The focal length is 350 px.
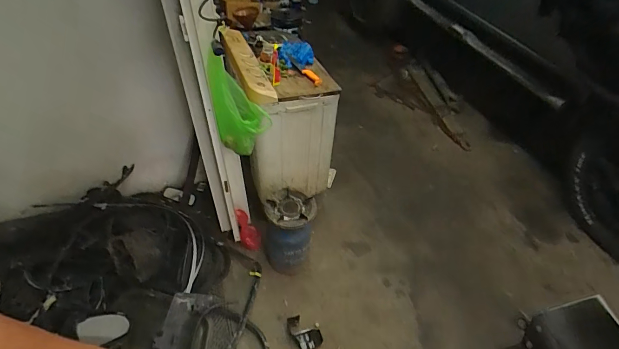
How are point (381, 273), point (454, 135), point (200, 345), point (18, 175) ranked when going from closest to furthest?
point (200, 345) < point (381, 273) < point (18, 175) < point (454, 135)

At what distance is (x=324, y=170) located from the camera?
1.660 m

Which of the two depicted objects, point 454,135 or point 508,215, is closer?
point 508,215

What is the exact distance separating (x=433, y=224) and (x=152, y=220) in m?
1.399

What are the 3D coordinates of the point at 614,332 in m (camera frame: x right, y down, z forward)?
(0.360, 0.187, 0.419)

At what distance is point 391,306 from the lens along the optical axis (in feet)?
4.892

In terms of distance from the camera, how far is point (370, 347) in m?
1.380

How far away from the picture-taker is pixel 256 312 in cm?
144.8

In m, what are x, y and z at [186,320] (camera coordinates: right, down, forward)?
(-0.460, 0.545, 1.321)

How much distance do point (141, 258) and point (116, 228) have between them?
0.213m

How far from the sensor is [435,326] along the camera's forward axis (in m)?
1.425

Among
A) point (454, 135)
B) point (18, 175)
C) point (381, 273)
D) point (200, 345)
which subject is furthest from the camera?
point (454, 135)

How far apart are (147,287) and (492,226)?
165.6 centimetres

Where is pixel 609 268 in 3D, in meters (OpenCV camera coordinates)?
(1.481, 0.465, 1.750)

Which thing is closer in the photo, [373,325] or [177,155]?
[373,325]

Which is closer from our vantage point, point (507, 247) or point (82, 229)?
point (82, 229)

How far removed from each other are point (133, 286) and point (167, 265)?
0.146 metres

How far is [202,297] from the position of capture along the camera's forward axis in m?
1.431

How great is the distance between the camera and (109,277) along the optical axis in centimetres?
145.6

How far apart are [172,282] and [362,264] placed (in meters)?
0.825

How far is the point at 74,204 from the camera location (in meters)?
1.746

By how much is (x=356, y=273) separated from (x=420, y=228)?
1.483ft

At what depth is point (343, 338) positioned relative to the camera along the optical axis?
1.405m
